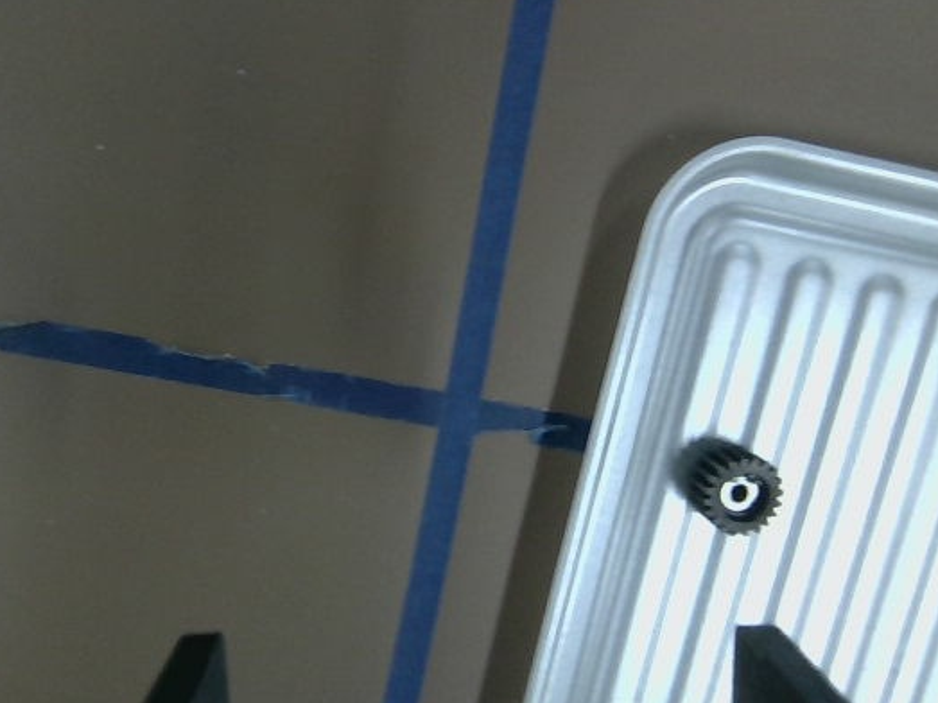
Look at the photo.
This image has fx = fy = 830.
### how much distance between gripper fingers and the gear at (729, 483)
approx. 0.092 meters

